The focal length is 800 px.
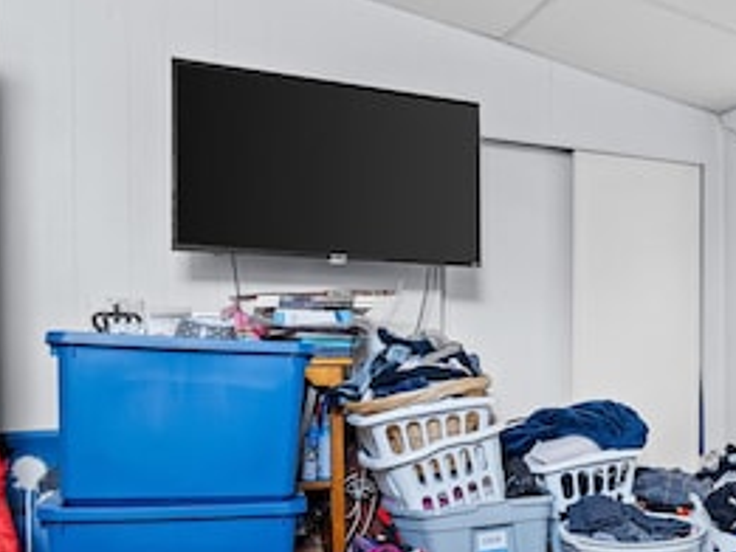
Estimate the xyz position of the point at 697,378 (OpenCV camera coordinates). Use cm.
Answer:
(140, 43, 317)

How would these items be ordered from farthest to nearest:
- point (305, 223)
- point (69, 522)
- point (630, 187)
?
point (630, 187) → point (305, 223) → point (69, 522)

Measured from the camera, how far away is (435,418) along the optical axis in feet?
7.43

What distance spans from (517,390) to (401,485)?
0.94 metres

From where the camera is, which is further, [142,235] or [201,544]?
[142,235]

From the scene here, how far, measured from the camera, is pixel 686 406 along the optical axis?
10.3 ft

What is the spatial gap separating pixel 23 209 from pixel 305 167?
844 mm

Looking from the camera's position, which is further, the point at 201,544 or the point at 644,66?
the point at 644,66

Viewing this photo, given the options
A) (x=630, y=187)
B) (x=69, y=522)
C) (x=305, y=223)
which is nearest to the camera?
(x=69, y=522)

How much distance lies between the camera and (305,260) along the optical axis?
9.58 ft

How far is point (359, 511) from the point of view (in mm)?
2437

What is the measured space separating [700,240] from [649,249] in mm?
268

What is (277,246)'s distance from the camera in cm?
266

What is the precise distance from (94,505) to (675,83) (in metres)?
2.54

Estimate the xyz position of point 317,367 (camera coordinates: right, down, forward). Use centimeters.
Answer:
(-13, 27, 234)

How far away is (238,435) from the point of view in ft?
6.48

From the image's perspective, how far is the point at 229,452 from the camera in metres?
1.97

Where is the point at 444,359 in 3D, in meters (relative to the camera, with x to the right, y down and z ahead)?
(0.25, 0.27, 2.48)

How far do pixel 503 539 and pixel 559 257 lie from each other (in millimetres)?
1321

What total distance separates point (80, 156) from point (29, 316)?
1.71ft

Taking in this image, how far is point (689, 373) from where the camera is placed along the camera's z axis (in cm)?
316

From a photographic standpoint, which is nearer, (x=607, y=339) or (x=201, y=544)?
(x=201, y=544)

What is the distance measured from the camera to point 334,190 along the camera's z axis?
2732 mm
